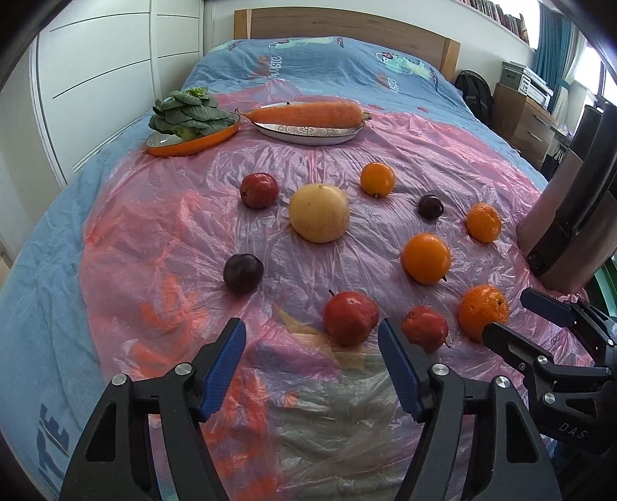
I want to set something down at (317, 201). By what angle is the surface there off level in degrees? 31
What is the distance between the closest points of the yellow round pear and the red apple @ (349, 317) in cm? 5.5
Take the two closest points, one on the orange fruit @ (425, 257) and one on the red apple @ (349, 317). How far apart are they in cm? 5.1
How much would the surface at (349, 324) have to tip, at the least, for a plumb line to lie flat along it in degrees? 51
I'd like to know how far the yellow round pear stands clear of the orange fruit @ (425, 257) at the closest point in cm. 4.8
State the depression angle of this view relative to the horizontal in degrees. 49
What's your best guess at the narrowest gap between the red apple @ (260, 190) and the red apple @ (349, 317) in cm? 11.0
